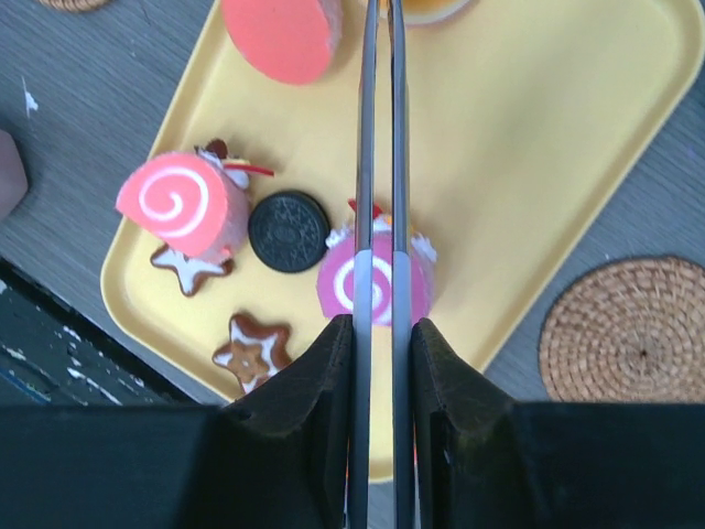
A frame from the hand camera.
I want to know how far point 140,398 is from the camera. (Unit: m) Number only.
0.33

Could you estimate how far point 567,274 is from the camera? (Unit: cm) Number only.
25

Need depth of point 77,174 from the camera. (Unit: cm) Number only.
31

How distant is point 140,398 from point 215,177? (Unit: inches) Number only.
7

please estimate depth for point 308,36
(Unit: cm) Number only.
22

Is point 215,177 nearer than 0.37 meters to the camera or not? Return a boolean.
true

